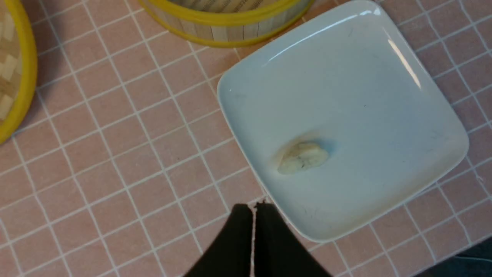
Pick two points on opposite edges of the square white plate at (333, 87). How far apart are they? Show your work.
Actual span ≈ 23.6 cm
Edges: (285, 34), (395, 206)
Span in pixels = √((395 − 285)² + (206 − 34)²) = 204 px
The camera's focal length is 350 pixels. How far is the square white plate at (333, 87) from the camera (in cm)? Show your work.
Distance from the camera = focal length × actual span / span in pixels = 350 × 23.6 / 204 = 40.5 cm
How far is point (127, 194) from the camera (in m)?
0.402
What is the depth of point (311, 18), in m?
0.430
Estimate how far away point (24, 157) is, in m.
0.405
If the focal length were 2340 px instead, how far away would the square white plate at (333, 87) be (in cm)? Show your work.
Distance from the camera = focal length × actual span / span in pixels = 2340 × 23.6 / 204 = 270.7 cm
